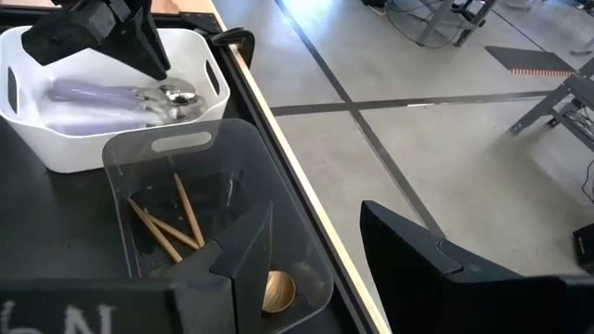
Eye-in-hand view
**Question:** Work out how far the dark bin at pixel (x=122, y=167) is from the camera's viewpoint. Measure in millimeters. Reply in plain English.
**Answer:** Close to 277 millimetres.

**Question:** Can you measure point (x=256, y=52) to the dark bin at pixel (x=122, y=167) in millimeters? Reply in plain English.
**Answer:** My estimate is 1897 millimetres.

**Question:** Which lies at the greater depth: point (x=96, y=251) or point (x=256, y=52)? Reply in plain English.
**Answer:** Point (x=256, y=52) sits farther back.

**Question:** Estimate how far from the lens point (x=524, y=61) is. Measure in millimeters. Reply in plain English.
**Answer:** Close to 3218 millimetres.

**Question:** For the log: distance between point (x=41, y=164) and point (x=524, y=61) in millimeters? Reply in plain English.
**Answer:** My estimate is 4141 millimetres.

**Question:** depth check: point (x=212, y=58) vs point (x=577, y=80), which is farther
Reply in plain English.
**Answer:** Point (x=577, y=80), I'd say.

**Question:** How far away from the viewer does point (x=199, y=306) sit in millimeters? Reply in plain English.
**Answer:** 40 millimetres, roughly.

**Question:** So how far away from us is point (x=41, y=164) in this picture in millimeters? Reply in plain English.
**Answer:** The camera is 309 millimetres from point (x=41, y=164).

